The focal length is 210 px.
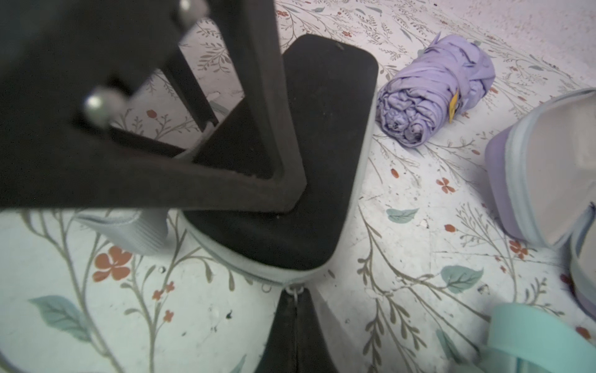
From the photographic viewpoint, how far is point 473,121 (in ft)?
0.724

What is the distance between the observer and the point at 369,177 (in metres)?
0.155

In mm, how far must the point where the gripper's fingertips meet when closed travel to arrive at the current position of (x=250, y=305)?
23

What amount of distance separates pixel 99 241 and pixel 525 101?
0.450m

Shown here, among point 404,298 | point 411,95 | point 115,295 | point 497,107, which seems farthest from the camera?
point 497,107

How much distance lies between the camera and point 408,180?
6.31 inches

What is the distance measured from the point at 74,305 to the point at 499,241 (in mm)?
242

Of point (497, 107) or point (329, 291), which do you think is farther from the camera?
point (497, 107)

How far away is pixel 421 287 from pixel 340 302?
0.049m

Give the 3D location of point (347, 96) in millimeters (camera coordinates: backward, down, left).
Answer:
(-138, -53, -35)

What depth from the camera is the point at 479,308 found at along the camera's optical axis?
11.8cm

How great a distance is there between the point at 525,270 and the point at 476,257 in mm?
35

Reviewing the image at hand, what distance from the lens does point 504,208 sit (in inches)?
5.49

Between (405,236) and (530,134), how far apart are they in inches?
3.65

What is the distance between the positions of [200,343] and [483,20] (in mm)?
670

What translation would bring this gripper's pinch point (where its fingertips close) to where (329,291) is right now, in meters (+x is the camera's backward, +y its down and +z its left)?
(-0.013, 0.002, -0.017)

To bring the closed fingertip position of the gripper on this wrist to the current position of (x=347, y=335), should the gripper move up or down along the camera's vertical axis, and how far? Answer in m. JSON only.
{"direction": "down", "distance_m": 0.018}

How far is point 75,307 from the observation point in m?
0.088

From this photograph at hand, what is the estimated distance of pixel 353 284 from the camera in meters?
0.112

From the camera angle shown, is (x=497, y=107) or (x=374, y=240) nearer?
(x=374, y=240)

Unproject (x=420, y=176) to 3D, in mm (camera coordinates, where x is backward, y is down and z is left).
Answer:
(-164, -4, -99)

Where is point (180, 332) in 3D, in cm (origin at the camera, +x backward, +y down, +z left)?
(-8.9, 6.0, 4.9)

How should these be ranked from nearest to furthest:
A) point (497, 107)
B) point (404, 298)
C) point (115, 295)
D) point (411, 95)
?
point (115, 295) < point (404, 298) < point (411, 95) < point (497, 107)

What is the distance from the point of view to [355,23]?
0.310 metres

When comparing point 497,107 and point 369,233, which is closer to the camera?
point 369,233

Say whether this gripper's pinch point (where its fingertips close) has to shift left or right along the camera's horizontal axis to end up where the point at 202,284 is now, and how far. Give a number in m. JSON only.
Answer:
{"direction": "left", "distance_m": 0.045}

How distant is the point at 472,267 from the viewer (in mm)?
130
